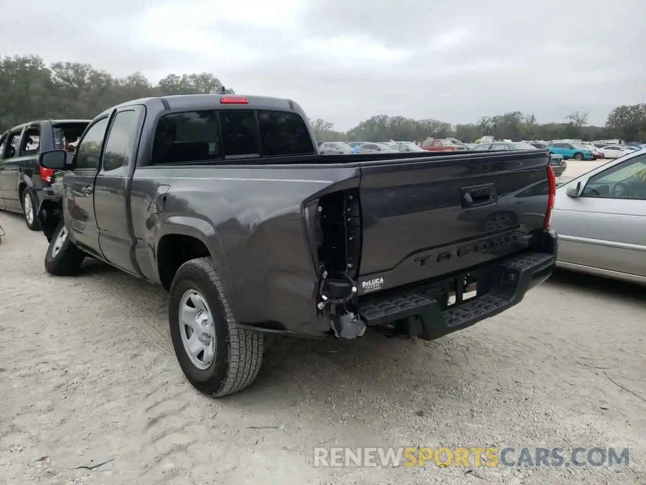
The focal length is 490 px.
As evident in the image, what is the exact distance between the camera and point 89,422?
284 cm

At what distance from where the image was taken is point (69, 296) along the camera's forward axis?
5.12 meters

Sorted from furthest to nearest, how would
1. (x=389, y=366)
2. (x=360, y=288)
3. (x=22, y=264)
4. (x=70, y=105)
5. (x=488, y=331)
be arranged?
(x=70, y=105) → (x=22, y=264) → (x=488, y=331) → (x=389, y=366) → (x=360, y=288)

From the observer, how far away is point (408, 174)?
2432 mm

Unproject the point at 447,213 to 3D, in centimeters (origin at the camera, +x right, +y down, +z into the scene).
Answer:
(67, -16, 263)

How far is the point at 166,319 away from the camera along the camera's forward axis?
4.49 meters

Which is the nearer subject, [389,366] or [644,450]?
[644,450]

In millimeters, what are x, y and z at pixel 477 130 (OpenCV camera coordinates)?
(25279, -18351, 79500)

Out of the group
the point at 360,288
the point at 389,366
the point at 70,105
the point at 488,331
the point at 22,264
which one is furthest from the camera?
the point at 70,105

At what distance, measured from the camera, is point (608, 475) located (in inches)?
93.6

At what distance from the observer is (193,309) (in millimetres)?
3178

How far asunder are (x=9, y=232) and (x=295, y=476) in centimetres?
861

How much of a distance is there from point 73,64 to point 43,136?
63.1 m

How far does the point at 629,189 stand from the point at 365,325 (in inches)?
157

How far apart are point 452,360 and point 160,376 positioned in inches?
83.1

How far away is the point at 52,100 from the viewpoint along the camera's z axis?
1967 inches

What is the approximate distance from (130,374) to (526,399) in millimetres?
2657

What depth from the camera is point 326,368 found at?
11.5 feet

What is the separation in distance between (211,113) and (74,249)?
9.28 ft

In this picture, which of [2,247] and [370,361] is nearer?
[370,361]

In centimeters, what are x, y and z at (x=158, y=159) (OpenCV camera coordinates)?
(-127, -64, 377)

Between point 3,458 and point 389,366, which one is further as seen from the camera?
point 389,366

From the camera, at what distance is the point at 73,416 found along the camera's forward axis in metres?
2.90
